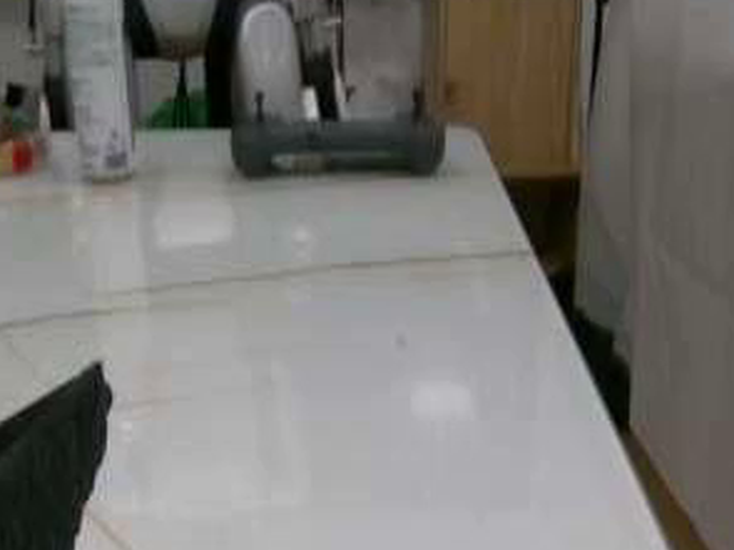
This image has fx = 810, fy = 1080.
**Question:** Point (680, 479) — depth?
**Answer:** 167.2 centimetres

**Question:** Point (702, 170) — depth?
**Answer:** 157.6 centimetres

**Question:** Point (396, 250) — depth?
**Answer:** 64.0 centimetres

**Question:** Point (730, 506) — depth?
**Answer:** 147.9 centimetres

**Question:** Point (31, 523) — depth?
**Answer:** 9.1 centimetres

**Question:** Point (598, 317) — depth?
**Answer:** 222.0 centimetres

